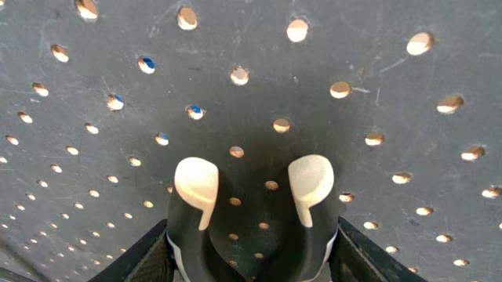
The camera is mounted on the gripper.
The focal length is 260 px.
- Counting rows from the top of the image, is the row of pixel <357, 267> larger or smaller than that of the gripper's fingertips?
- larger
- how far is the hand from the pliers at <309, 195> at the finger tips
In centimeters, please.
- approx. 3.8 centimeters
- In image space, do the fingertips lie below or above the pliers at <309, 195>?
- below
